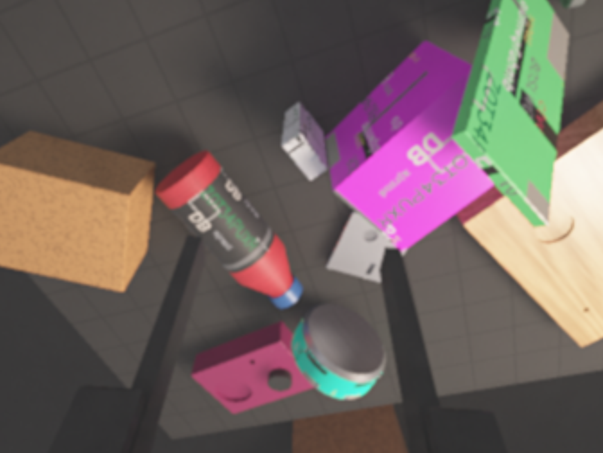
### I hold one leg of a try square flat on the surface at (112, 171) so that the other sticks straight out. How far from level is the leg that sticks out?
Approx. 0°

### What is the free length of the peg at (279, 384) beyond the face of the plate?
Approx. 0.010 m

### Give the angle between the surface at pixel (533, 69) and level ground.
Approx. 56°

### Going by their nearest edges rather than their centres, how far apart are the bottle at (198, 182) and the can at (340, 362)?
Approx. 0.026 m

